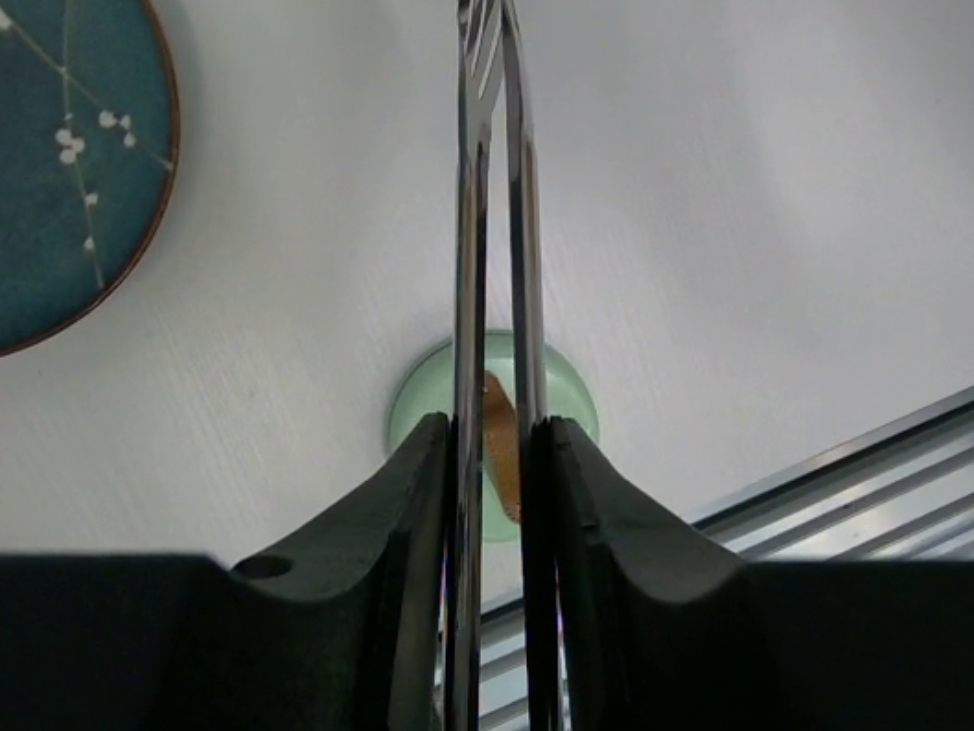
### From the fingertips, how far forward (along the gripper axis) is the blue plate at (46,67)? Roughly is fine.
20 cm

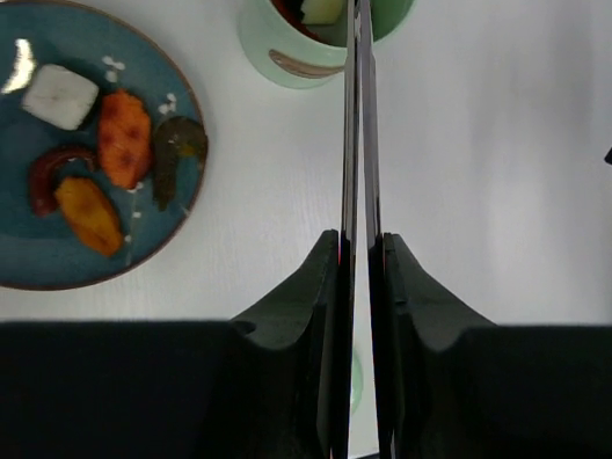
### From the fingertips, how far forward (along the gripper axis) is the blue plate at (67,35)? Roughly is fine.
22 cm

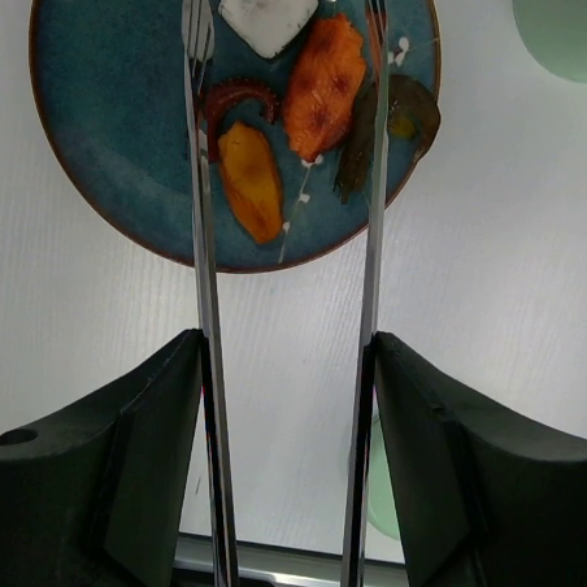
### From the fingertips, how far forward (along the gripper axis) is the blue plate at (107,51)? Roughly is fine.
19 cm

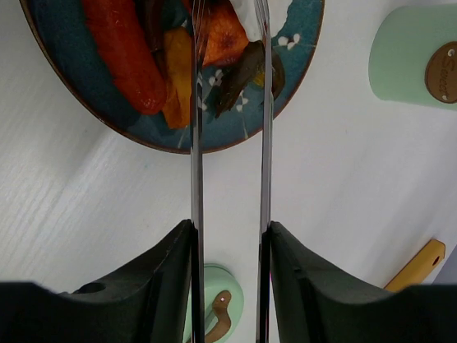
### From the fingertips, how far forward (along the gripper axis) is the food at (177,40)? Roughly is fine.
13 cm

